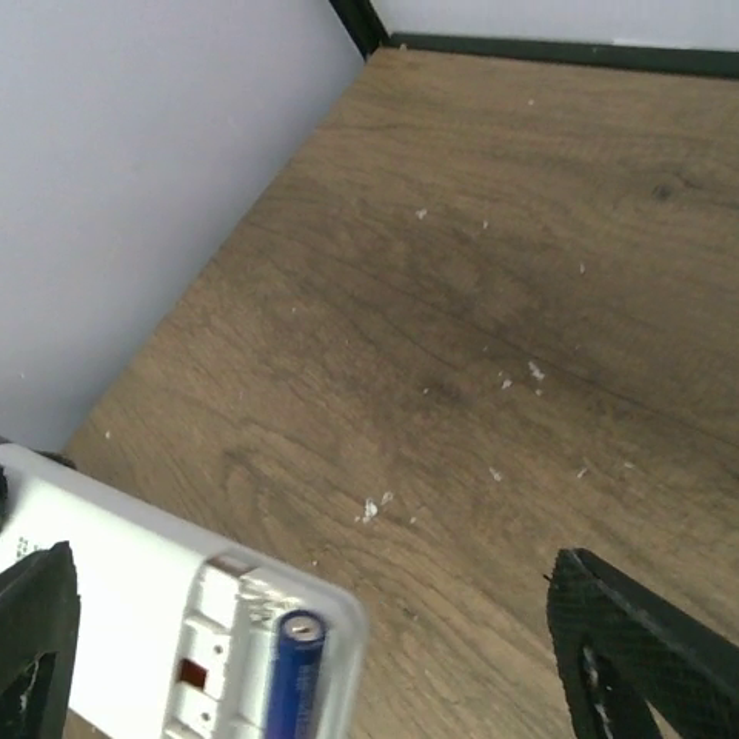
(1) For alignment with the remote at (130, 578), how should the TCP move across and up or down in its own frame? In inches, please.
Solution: 1.8 left, then 1.1 down
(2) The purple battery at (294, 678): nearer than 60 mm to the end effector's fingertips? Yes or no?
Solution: yes
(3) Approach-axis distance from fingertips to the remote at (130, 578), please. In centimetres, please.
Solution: 2.9
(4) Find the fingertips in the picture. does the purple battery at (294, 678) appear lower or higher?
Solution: lower
